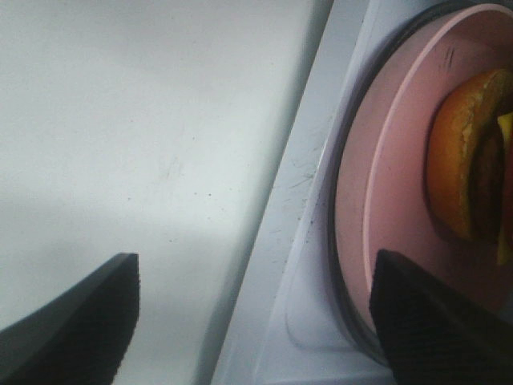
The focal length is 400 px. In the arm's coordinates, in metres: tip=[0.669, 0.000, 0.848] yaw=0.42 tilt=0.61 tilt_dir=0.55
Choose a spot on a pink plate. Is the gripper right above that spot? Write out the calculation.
Pink plate: pixel (401, 201)
Where the gripper would land: (138, 192)
Error right in the picture ≈ 0.137 m
Error up in the picture ≈ -0.016 m
Picture right, in the arm's axes = (cos(yaw), sin(yaw)) = (cos(0.42), sin(0.42)) = (0.913, 0.408)
Picture up, in the arm's axes = (-sin(yaw), cos(yaw)) = (-0.408, 0.913)
Move = error right × picture right + error up × picture up = 0.137 × (0.913, 0.408) + (-0.016) × (-0.408, 0.913) = (0.132, 0.041) m
New position = tip + move = (0.669, 0.000) + (0.132, 0.041) = (0.801, 0.041) m
Distance to move = √(0.132² + 0.041²) = 0.138 m
Lined up (within 0.02 m)? 0.138 ≥ 0.02, so no
